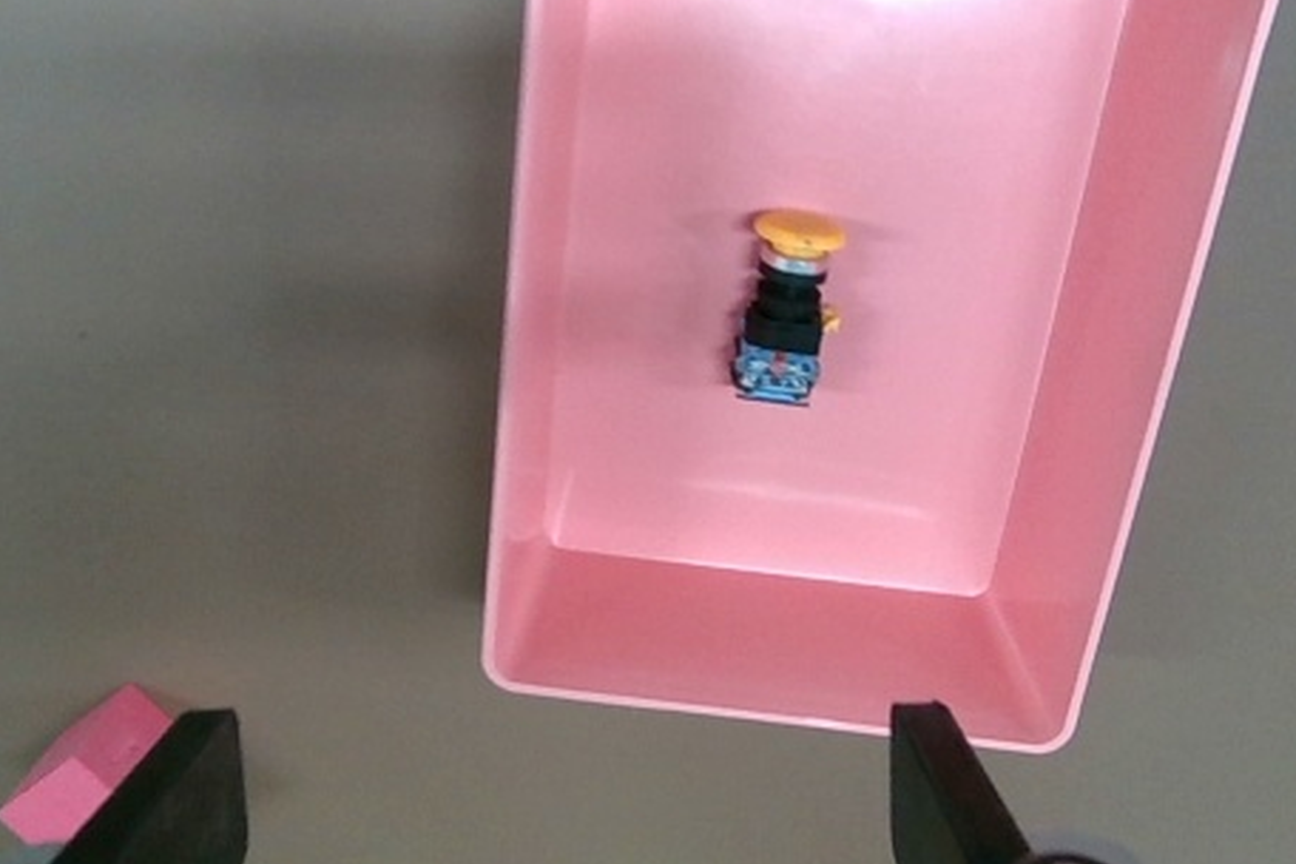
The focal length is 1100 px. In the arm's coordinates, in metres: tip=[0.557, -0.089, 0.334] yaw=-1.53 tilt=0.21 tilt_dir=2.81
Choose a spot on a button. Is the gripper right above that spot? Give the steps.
Button: pixel (783, 311)
Where the gripper would land: (666, 223)
Offset right in the image ~ 0.050 m
Offset up in the image ~ -0.031 m
Image right, in the arm's axes = (cos(yaw), sin(yaw)) = (cos(-1.53), sin(-1.53)) = (0.041, -0.999)
Image up, in the arm's axes = (-sin(yaw), cos(yaw)) = (0.999, 0.041)
Move = offset right * image right + offset up * image up = 0.050 * (0.041, -0.999) + (-0.031) * (0.999, 0.041) = (-0.029, -0.051) m
New position = tip + move = (0.557, -0.089) + (-0.029, -0.051) = (0.528, -0.140) m
Distance to move = sqrt((-0.029)**2 + (-0.051)**2) = 0.059 m
Lined up (within 0.02 m)? 0.059 >= 0.02, so no
